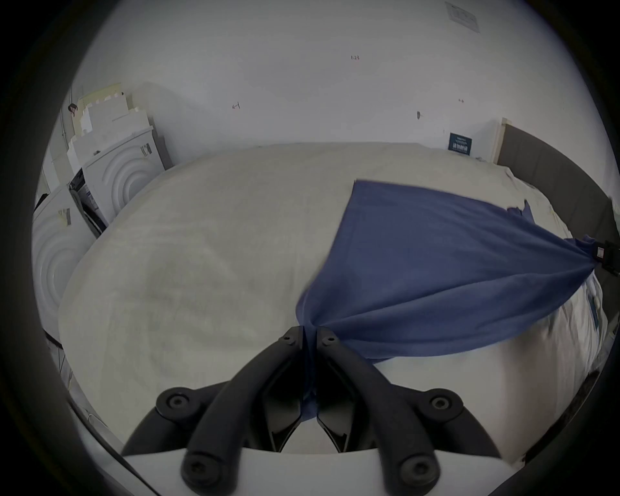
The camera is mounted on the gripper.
Q: Depth estimate for the point at x=436, y=248, please.
(A) 0.241 metres
(B) 0.350 metres
A: A
Q: I need to know which is nearer the camera, the point at x=166, y=167 or the point at x=429, y=120.
(A) the point at x=166, y=167
(B) the point at x=429, y=120
A: B
Q: What is the depth value of the point at x=191, y=290?
(A) 0.128 metres
(B) 0.236 metres
(C) 0.070 metres
A: B
